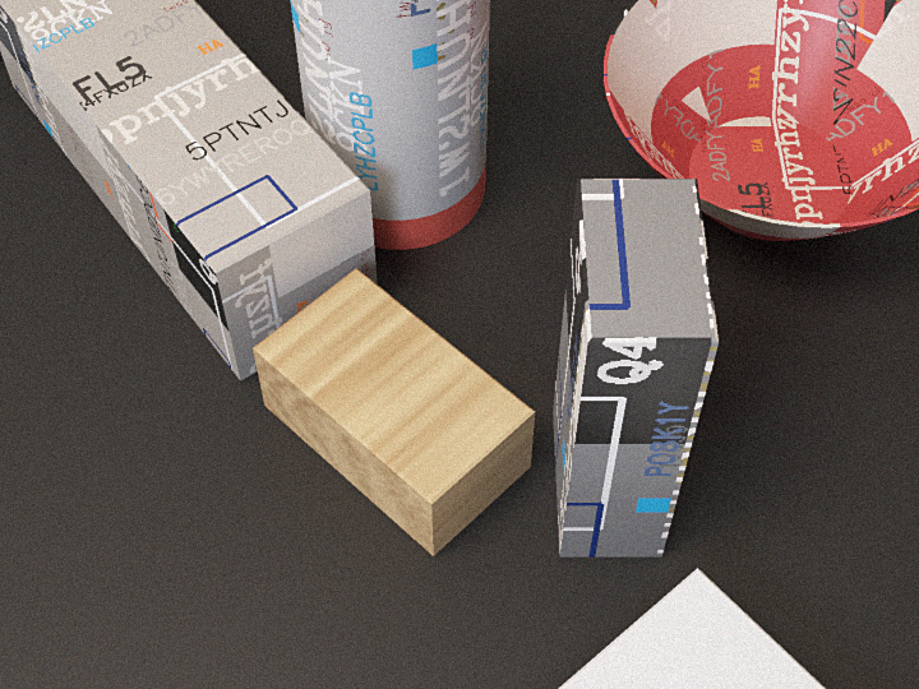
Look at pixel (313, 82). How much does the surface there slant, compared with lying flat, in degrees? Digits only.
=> 90
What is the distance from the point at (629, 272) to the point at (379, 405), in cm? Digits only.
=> 9.7
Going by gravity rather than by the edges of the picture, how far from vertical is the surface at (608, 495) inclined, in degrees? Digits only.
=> 0
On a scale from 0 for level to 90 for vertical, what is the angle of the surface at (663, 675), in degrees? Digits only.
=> 0
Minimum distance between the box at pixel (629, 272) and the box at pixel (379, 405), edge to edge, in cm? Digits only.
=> 0.7
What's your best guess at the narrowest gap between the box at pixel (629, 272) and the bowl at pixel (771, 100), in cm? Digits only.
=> 4.5
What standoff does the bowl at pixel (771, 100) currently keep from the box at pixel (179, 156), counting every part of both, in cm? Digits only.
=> 8.0
